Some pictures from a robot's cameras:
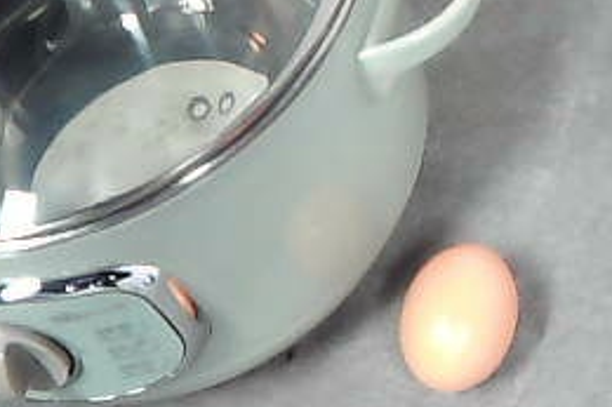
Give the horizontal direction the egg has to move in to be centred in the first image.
left
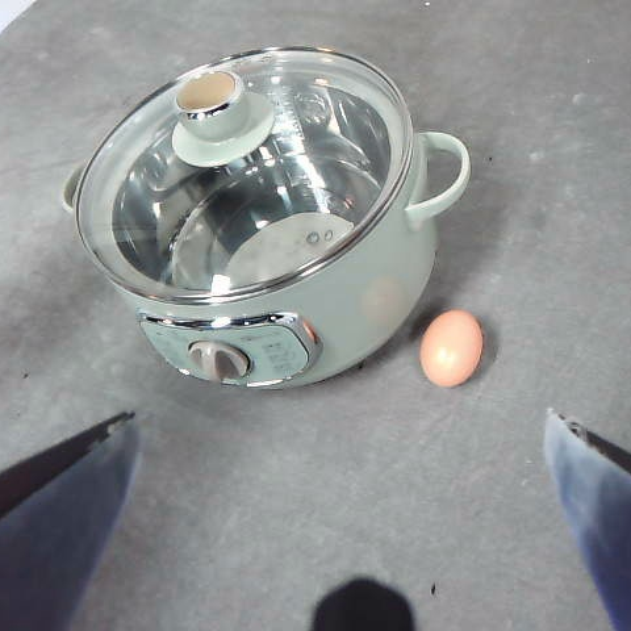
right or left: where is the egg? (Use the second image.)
right
